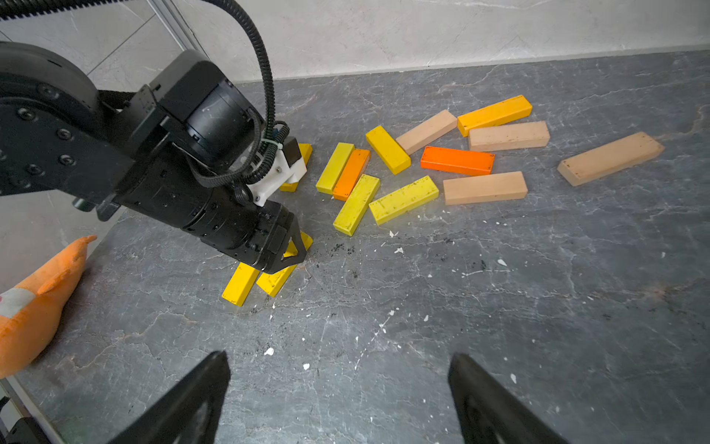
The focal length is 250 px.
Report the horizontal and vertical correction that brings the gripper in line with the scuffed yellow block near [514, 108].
242 mm right, then 65 mm up
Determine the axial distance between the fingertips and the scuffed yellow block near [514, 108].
322 mm
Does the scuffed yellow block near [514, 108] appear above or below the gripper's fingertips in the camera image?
above
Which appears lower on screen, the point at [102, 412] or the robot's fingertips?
the point at [102, 412]
